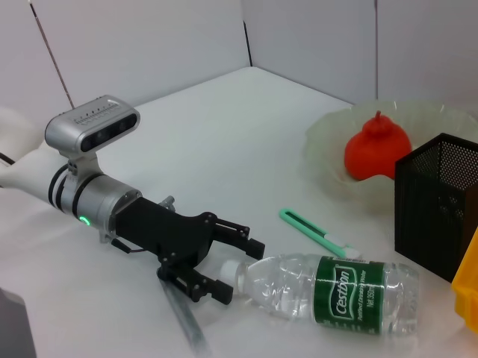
How wide is the bottle at (346, 294) where the fingers would close on it? Use cm.
Answer:
5.5
Whats the length of the bottle at (346, 294)
Use cm.
Answer:
17.3
Order the pen holder at (452, 177) and the bottle at (346, 294) by distance to the camera: which is closest?
Answer:
bottle
